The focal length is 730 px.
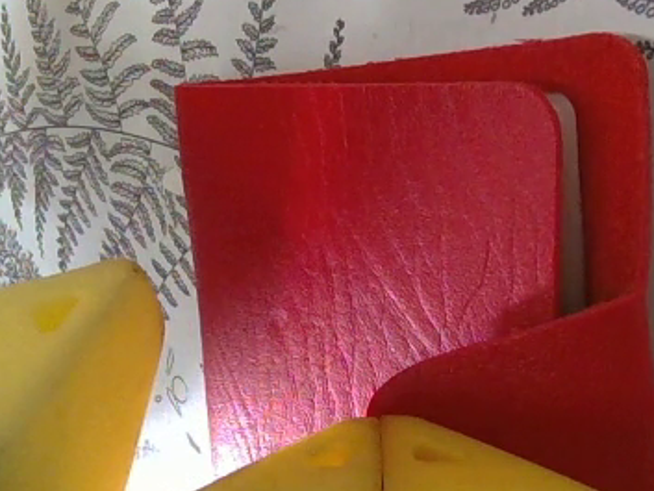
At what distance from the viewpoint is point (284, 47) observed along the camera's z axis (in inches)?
5.00

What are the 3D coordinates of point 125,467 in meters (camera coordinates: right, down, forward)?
(-0.025, 0.027, 0.093)

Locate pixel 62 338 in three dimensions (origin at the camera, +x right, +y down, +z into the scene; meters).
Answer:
(-0.029, 0.010, 0.081)

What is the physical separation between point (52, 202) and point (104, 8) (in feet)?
0.19

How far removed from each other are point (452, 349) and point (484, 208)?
0.067ft

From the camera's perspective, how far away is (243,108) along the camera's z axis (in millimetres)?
115

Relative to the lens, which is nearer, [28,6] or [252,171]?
[252,171]

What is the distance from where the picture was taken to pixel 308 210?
0.11m

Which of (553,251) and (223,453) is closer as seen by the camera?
(553,251)

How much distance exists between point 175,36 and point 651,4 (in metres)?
0.10

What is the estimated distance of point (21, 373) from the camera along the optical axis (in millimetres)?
76

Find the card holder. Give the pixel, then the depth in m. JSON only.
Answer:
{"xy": [386, 236], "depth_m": 0.102}

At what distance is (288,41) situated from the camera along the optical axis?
0.413 ft

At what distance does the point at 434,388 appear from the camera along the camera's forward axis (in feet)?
0.30

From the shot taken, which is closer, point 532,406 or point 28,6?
point 532,406

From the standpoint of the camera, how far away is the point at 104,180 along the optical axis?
176mm

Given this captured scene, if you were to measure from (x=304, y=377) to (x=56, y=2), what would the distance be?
11.8cm

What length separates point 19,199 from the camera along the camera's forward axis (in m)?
0.21
